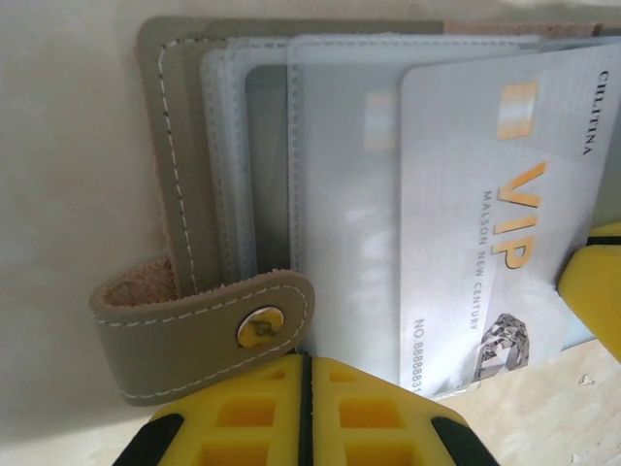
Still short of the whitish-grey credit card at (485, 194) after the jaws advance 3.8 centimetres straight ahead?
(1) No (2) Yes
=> 1
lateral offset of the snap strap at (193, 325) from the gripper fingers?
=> 0.020 metres left.
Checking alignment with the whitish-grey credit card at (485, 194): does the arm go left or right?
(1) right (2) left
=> 1
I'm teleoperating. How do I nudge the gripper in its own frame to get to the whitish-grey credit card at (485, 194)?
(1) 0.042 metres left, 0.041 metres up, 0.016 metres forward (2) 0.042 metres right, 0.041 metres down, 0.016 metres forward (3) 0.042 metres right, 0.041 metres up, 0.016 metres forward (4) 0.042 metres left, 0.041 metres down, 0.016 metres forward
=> 3
